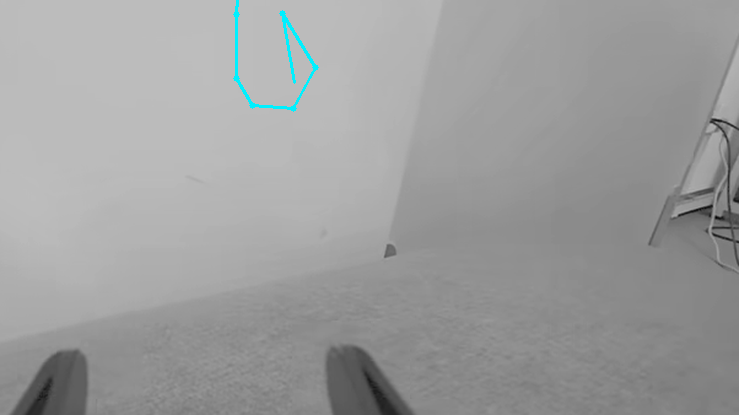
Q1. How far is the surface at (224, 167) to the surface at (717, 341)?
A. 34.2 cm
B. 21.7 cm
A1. A

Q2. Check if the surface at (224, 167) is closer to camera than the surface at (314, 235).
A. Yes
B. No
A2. A

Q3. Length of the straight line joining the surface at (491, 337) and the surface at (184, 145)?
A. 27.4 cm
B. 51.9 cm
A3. A

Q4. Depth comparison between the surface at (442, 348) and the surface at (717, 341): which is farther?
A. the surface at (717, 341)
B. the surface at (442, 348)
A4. A

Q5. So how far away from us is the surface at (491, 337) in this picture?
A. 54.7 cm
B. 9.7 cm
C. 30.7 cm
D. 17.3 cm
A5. C

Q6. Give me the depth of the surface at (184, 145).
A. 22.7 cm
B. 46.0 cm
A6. B

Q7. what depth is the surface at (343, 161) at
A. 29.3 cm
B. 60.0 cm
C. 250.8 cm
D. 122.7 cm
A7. B

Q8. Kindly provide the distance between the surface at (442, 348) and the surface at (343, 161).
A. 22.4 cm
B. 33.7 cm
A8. B

